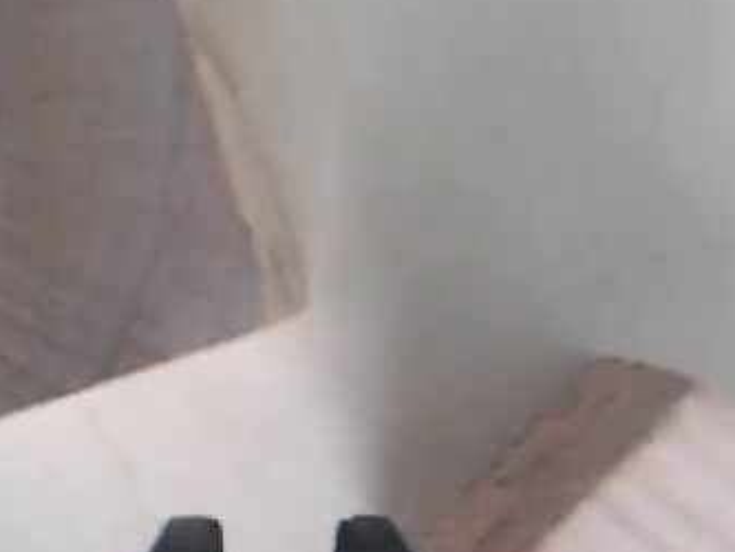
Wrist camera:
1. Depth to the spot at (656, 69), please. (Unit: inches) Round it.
Somewhere near 6in.
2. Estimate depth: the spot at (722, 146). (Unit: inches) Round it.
About 6in.
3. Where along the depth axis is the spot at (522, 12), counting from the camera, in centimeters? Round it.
16cm, roughly.
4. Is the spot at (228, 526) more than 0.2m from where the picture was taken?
No.
